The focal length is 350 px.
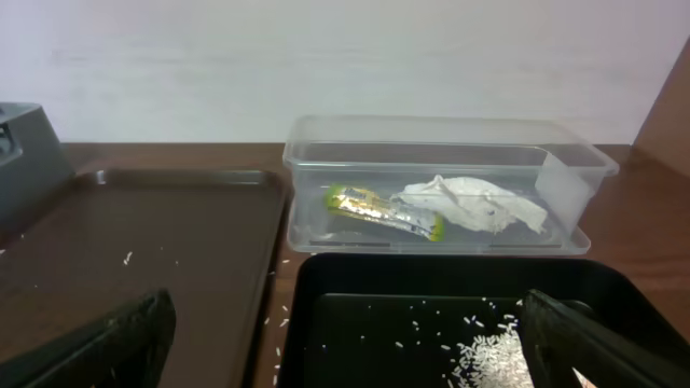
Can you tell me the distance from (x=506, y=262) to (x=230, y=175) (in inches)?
14.35

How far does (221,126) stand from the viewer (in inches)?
23.59

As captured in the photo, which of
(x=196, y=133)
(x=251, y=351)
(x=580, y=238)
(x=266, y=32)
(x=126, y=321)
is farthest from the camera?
(x=196, y=133)

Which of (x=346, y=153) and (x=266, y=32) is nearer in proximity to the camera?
(x=346, y=153)

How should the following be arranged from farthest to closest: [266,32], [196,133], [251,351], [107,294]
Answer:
[196,133]
[266,32]
[107,294]
[251,351]

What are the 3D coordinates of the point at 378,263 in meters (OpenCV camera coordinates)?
(0.032, 0.062, 0.304)

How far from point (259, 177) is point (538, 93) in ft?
1.56

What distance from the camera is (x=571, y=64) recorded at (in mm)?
558

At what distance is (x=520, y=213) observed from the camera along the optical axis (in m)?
0.41

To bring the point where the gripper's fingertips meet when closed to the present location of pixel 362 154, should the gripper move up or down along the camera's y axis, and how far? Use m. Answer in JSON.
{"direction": "up", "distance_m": 0.083}

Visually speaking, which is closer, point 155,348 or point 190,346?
point 155,348

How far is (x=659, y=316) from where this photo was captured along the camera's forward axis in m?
0.25

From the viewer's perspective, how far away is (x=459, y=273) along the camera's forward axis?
0.31 metres

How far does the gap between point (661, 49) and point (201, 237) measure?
0.73 m

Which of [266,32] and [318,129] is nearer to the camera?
[318,129]

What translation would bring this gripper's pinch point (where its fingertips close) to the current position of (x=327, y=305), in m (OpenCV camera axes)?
(-0.013, 0.064, 0.211)

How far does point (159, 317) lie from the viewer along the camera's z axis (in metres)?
0.09

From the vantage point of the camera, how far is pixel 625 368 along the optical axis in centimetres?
6.1

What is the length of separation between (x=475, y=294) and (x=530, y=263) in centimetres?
5.4

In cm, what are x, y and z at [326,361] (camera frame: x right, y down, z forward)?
(-1.2, 12.7, 26.1)

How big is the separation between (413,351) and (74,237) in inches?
14.62

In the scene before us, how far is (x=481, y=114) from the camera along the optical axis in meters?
0.60

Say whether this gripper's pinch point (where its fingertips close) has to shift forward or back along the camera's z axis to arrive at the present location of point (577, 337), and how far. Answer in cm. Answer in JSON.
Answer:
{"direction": "back", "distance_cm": 2.2}

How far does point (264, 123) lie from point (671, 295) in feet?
1.84

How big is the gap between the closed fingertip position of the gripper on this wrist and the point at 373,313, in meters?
0.22

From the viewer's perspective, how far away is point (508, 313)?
11.90 inches

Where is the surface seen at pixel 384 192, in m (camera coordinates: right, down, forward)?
(0.047, 0.000, 0.387)
